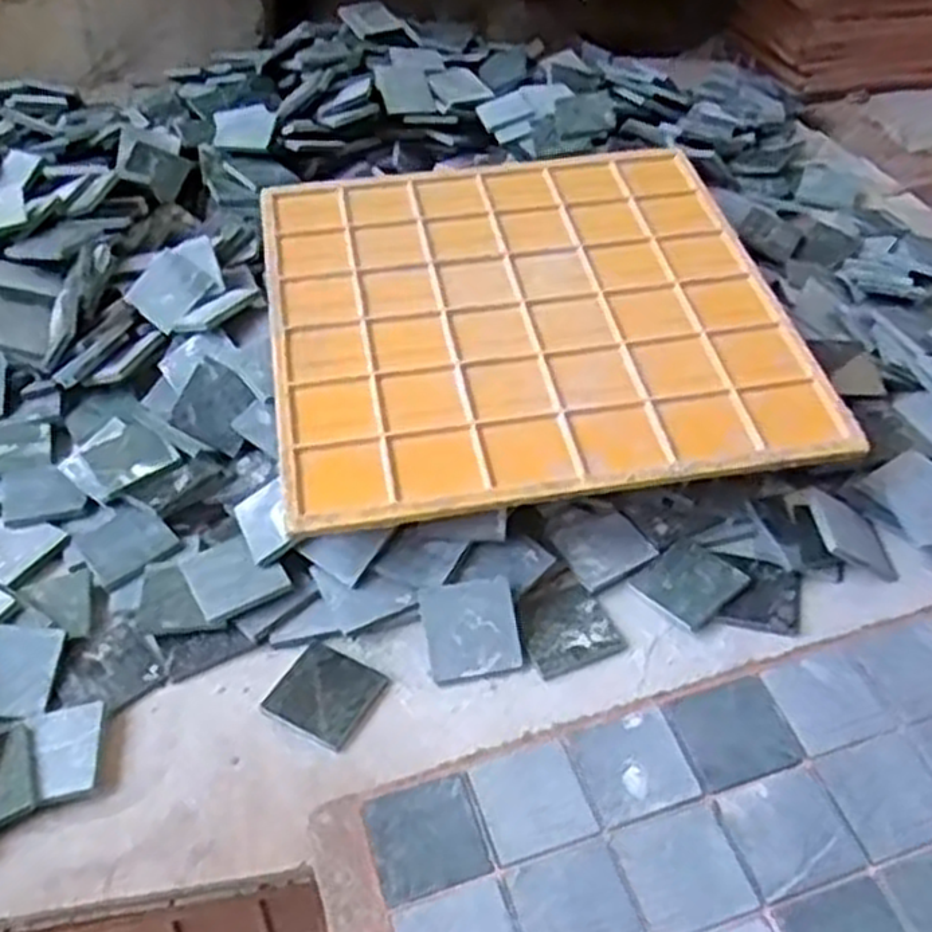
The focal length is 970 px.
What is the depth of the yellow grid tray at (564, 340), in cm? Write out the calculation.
Endpoints: (282, 492), (859, 423)
True size ≈ 37.3 cm
Apparent size = √((859 - 282)² + (492 - 423)²) = 581 px
Distance from the camera = focal length · true size / apparent size = 970 · 37.3 / 581 = 62.3 cm
